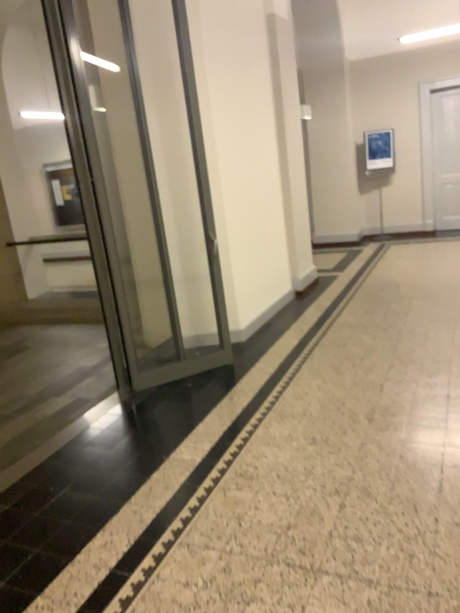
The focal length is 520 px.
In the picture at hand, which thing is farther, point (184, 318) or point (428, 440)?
point (184, 318)

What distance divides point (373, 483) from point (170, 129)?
10.3 feet

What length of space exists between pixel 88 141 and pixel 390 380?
259 centimetres

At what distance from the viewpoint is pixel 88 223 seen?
3.62 metres

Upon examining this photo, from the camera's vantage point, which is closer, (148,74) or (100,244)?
(100,244)

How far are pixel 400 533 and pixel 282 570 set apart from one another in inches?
20.1

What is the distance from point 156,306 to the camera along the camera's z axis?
15.1ft

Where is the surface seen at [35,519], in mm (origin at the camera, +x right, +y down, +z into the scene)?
(-922, 1052, 2467)

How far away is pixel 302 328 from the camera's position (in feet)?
15.3

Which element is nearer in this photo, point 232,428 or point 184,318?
point 232,428

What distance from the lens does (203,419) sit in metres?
3.26

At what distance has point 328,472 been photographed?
255 centimetres

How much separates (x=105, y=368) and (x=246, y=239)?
176cm

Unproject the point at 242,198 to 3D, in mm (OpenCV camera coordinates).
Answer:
(122, -940, 4801)

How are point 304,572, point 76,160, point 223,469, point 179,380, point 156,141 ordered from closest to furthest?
point 304,572 < point 223,469 < point 76,160 < point 179,380 < point 156,141

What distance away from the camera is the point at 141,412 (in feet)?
11.4

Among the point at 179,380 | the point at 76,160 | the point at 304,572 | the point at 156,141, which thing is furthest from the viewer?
the point at 156,141

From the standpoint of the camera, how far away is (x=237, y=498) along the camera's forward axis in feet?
8.01

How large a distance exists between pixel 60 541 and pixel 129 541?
33cm

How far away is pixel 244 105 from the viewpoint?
15.8ft

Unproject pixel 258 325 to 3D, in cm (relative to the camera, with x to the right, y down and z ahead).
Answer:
(28, 25, 491)

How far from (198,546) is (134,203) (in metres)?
3.03

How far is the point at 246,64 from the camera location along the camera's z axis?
4.84 meters
